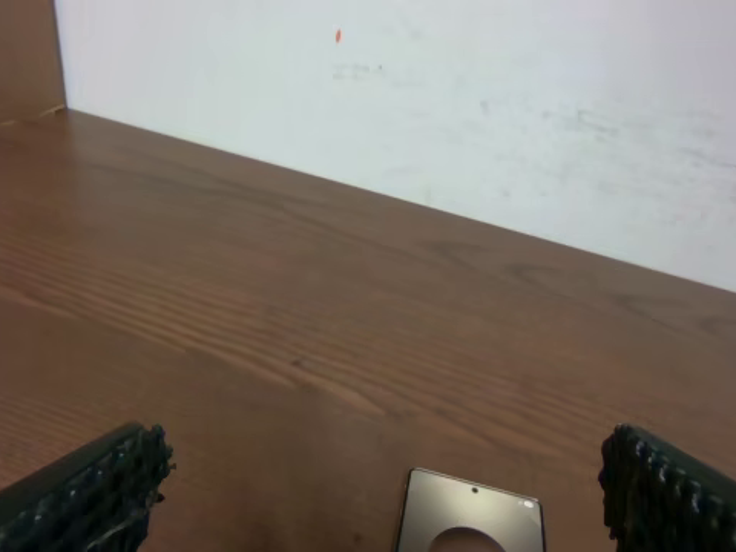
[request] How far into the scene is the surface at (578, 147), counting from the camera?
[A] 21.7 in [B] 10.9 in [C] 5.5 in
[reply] [A]
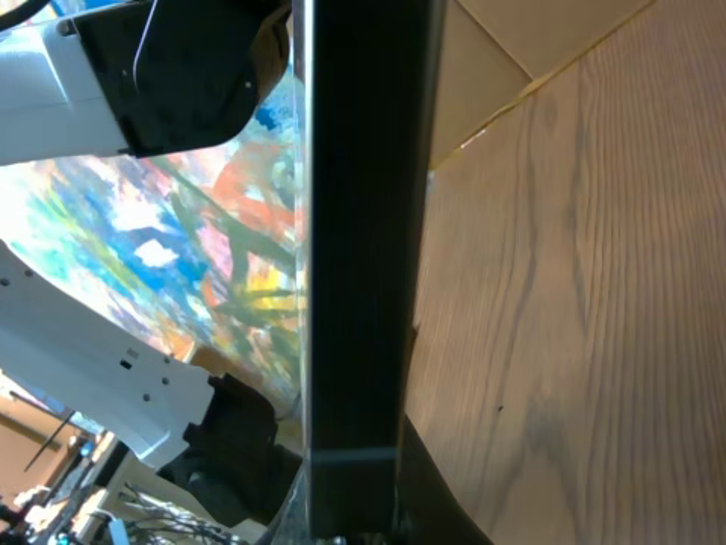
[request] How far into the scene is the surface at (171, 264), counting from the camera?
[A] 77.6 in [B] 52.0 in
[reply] [B]
